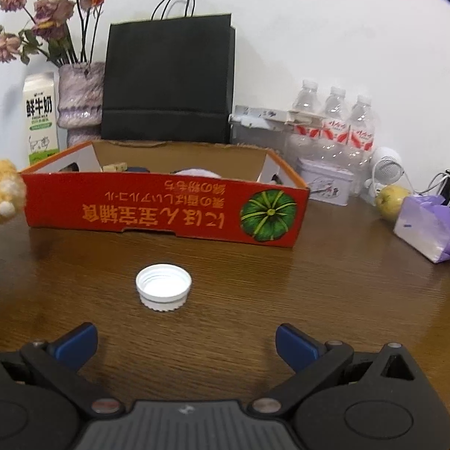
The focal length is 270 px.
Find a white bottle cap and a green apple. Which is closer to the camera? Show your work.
White bottle cap: pixel (163, 286), depth: about 19.8 cm
Green apple: pixel (390, 201), depth: about 36.6 cm
Depths: 19.8 < 36.6
Answer: white bottle cap
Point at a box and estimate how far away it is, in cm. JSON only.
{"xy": [164, 209], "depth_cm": 27.5}
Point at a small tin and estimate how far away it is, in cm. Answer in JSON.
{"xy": [327, 181], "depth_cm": 42.2}
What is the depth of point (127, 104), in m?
0.46
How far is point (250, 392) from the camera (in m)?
0.14
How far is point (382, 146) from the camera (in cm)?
46.0
